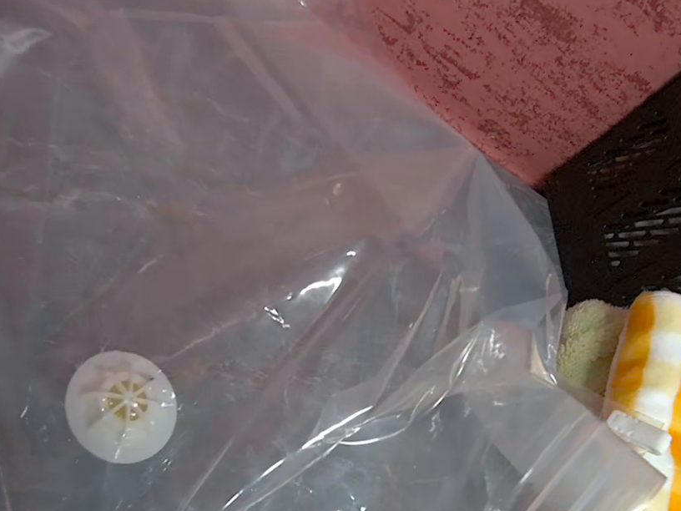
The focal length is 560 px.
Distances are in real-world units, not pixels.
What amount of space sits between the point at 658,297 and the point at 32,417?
39.2cm

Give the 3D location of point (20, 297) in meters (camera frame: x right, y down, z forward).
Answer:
(-0.157, 0.020, 0.268)

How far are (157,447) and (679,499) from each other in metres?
0.31

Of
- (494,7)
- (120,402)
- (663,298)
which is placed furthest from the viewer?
(494,7)

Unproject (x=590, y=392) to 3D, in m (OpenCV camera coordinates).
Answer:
(0.175, 0.092, 0.394)

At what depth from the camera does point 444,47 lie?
59.7 centimetres

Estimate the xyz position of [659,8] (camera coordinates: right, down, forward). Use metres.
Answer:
(0.289, -0.204, 0.562)

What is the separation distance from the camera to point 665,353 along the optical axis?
14.76 inches

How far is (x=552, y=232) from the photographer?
0.67 meters

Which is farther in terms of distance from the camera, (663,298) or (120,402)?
(663,298)

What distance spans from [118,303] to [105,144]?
0.10 metres

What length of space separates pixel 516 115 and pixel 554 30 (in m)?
0.09

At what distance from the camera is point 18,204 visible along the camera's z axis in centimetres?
29.2

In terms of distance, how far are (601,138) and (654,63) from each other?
85mm

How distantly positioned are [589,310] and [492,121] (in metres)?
0.28

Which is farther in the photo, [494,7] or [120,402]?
[494,7]

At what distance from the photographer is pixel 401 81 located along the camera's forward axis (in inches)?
24.55

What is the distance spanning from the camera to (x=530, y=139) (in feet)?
2.21

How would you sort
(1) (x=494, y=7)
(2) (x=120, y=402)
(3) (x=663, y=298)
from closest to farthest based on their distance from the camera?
(2) (x=120, y=402) → (3) (x=663, y=298) → (1) (x=494, y=7)

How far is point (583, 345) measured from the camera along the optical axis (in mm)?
424

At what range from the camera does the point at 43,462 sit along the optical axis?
0.776 feet

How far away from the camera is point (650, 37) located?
583 mm
